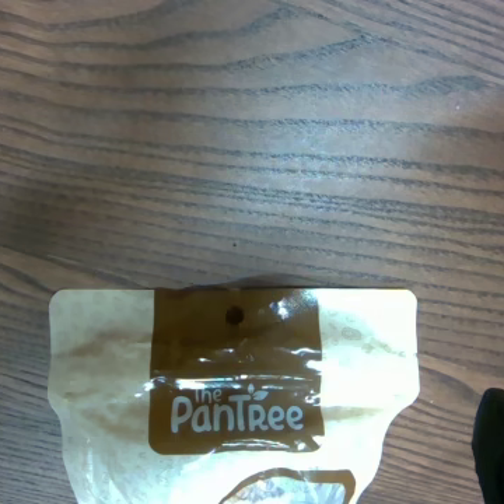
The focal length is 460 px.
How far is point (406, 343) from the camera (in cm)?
20.2
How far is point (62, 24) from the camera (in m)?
0.170
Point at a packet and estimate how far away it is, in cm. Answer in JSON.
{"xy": [234, 433], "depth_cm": 18.8}
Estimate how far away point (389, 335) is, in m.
0.197
